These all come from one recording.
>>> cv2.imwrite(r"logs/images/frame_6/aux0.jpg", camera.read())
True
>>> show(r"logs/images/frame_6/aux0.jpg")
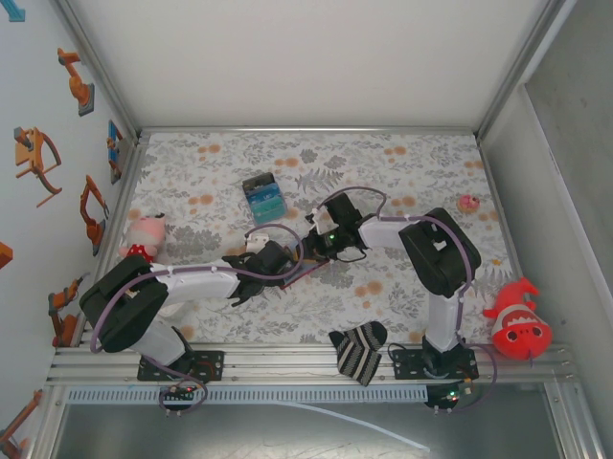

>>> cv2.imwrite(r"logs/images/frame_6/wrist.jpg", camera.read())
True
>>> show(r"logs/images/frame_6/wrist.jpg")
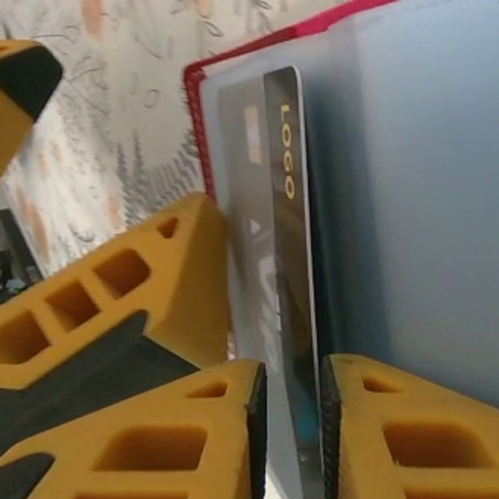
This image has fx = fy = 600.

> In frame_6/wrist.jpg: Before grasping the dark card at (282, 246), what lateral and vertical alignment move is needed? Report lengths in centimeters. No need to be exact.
Left: 0 centimeters; up: 1 centimeter.
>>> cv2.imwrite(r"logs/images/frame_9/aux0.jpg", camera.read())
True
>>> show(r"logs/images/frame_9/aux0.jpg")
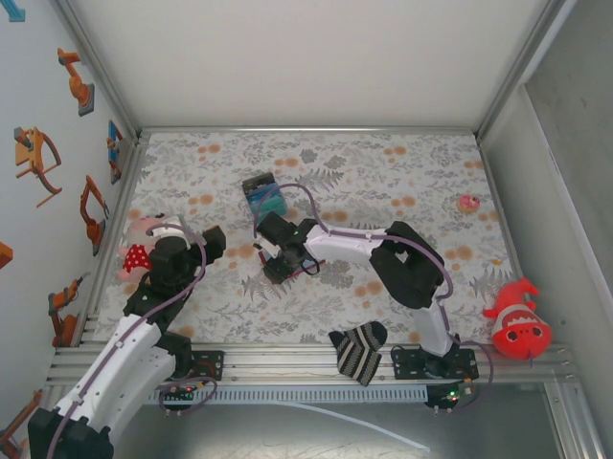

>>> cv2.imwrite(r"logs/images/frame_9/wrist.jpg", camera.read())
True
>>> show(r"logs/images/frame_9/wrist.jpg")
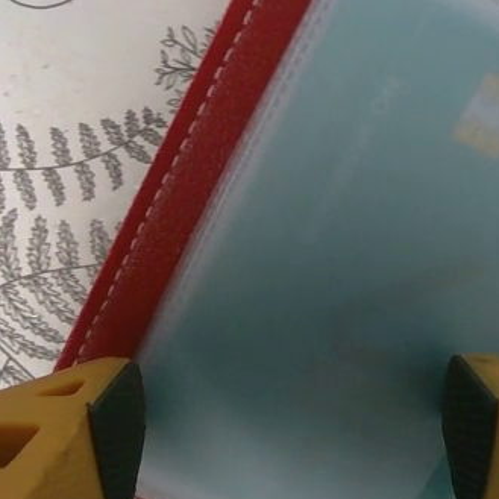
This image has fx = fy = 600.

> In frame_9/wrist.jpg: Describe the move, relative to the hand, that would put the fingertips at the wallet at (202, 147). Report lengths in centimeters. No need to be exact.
Left: 1 centimeter; up: 3 centimeters; forward: 2 centimeters.
